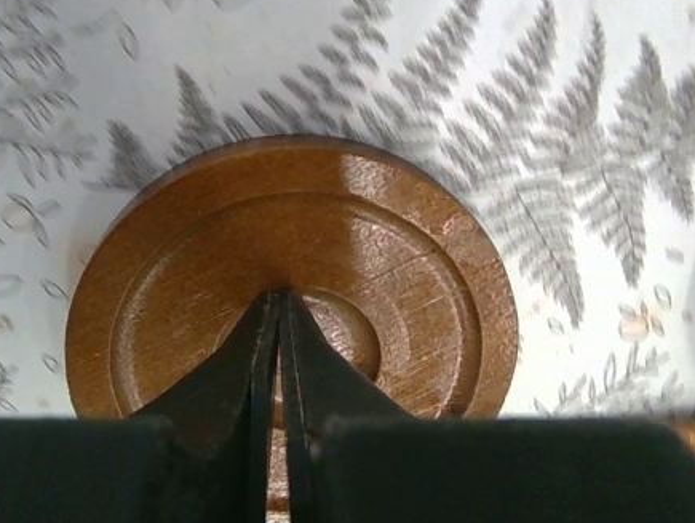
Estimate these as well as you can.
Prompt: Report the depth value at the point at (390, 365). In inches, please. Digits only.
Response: 6.1

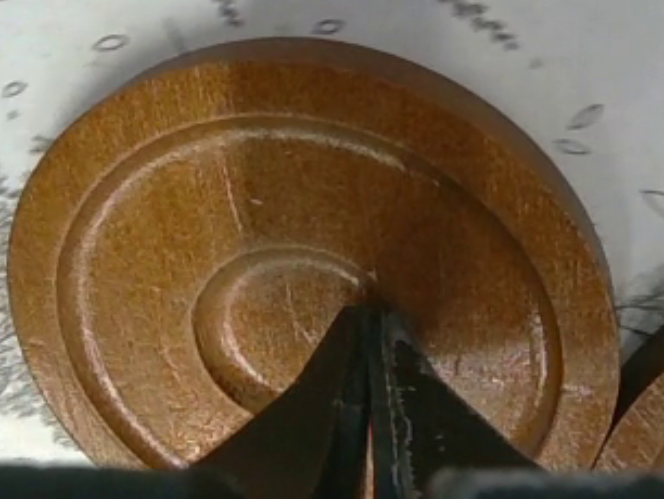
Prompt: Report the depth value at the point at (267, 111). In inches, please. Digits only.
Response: 5.2

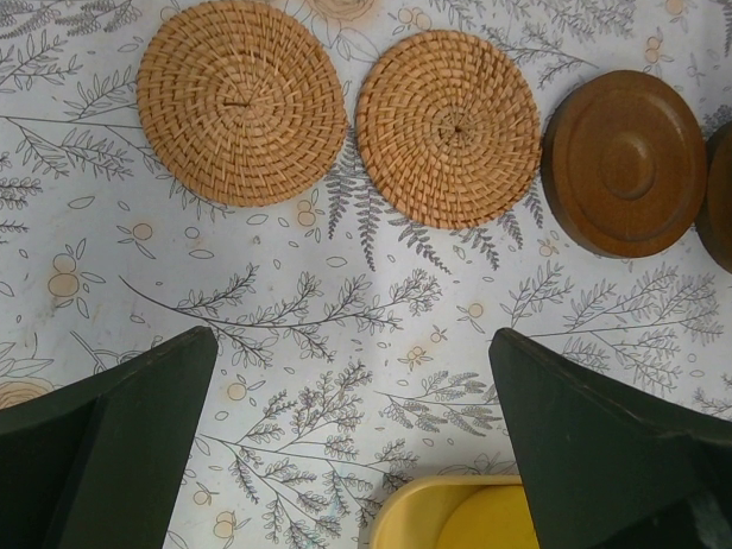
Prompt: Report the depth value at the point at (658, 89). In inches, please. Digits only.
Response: 10.8

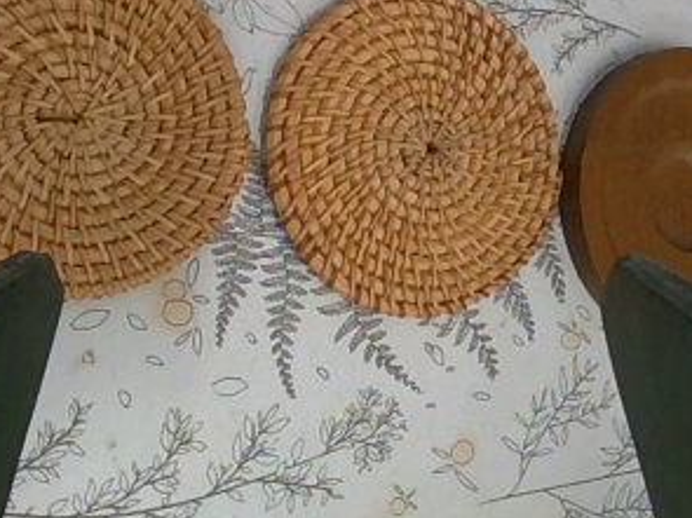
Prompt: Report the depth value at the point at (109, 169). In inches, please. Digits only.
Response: 9.8

